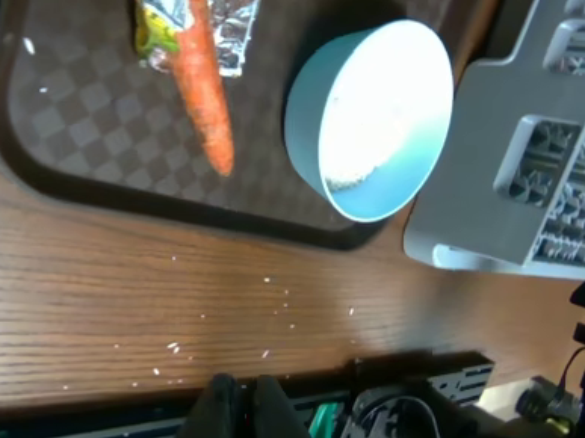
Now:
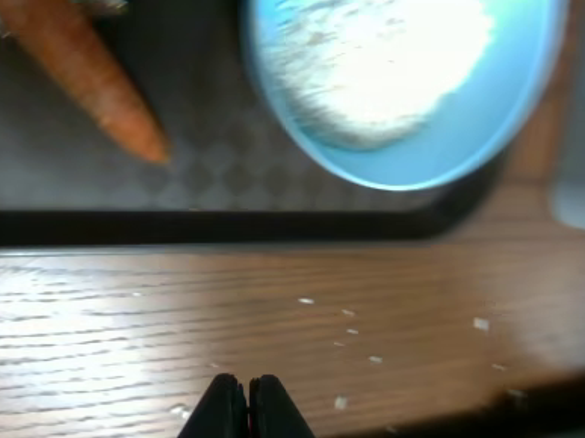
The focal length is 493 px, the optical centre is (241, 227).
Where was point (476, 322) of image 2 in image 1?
[351, 310]
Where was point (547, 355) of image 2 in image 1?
[379, 338]
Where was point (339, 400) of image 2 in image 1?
[266, 352]
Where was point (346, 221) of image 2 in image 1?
[303, 231]
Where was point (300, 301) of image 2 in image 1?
[263, 279]
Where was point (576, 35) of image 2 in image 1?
hidden
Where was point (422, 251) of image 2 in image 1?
[334, 258]
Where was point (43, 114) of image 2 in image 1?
[163, 125]
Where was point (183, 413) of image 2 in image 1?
[176, 349]
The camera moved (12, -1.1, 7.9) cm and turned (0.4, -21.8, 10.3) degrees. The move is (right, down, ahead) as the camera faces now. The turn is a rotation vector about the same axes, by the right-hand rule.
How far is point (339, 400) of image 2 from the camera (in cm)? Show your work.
Match in image 1: (266, 352)
Lens distortion: small
Without the rotation = (266, 352) rotated by (-0.4, 21.8, -10.3) degrees = (493, 344)
Disparity in x = 493 − 339 = 154 px
Pixels from centre = 493 − 241 = 252 px
Depth = (focal length × move right − pixels from centre × move ahead) / disparity = (493 × 12 − 252 × 7.9) / 154 = (5916 − 1990.8) / 154 = 3925.2 / 154 = 25.5 cm
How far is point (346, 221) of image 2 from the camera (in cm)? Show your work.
Match in image 1: (303, 231)
Lens distortion: small
Without the rotation = (303, 231) rotated by (-0.4, 21.8, -10.3) degrees = (513, 204)
Disparity in x = 513 − 346 = 167 px
Pixels from centre = 513 − 241 = 272 px
Depth = (focal length × move right − pixels from centre × move ahead) / disparity = (493 × 12 − 272 × 7.9) / 167 = (5916 − 2148.8) / 167 = 3767.2 / 167 = 22.6 cm
